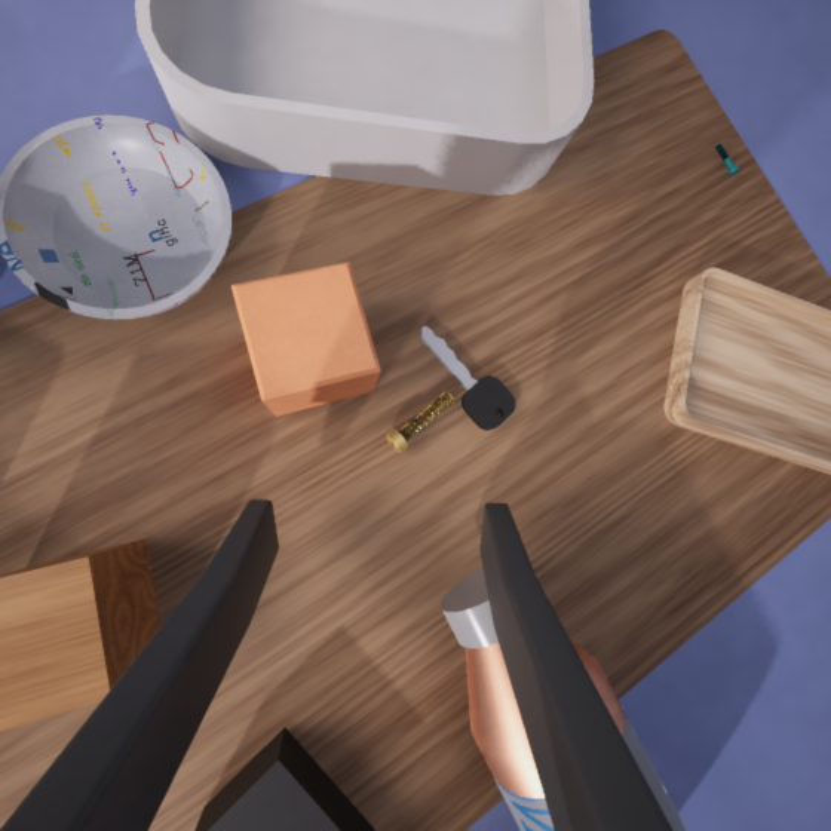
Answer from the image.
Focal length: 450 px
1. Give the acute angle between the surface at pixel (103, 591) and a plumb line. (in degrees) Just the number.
0
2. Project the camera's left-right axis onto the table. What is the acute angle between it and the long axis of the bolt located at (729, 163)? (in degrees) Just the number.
60
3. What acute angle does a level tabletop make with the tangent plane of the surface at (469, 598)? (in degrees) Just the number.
90
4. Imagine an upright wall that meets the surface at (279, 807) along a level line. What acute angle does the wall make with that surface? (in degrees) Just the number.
90
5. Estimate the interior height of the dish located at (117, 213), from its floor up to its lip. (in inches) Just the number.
0.5
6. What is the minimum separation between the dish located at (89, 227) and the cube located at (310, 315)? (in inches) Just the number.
0.7
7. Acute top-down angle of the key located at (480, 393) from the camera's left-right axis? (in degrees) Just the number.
48
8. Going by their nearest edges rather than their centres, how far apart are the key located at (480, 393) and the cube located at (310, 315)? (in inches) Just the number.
1.0
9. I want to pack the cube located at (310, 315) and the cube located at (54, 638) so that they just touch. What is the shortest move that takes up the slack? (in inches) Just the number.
2.5
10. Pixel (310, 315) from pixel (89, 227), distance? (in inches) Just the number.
4.0
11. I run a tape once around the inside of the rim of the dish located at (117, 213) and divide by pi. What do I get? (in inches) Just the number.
2.8
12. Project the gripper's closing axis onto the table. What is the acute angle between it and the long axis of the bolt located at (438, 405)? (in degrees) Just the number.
41
